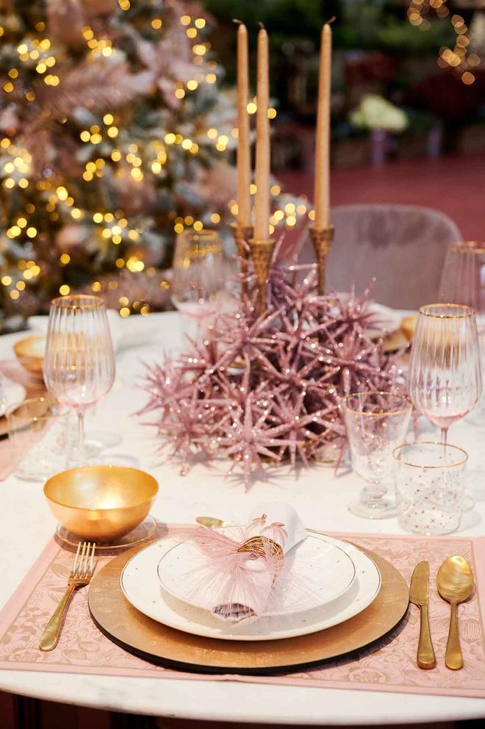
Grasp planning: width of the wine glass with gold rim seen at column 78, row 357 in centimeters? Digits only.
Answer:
9
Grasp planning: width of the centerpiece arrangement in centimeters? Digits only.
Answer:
31
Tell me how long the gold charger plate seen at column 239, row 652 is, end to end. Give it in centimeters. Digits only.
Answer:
29
